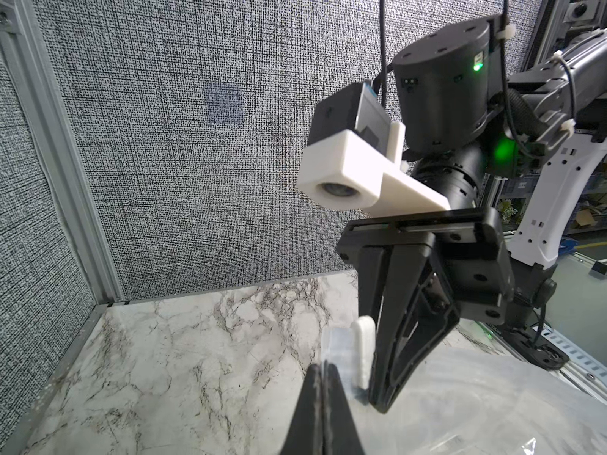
1. How far apart, point to point, are the spot at pixel (386,249) and the spot at pixel (81,291) (centimetres)? A rough figure will do.
58 centimetres
2. what's the gap in depth from the spot at pixel (463,164) to the spot at pixel (283,86)
Measure in centimetres. A rough figure will do.
34 centimetres
3. Determine the distance from the spot at pixel (107,52) to the spot at pixel (283,86). Measure in centimetres. A rough figure will do.
28 centimetres
4. Estimate how far from the lens the spot at pixel (81,291) is. Measure in centimetres. A rough figure will do.
49 centimetres
5. I want to know how far the spot at pixel (82,326) is from the camera. Measure in centimetres. A rough figure will do.
48 centimetres
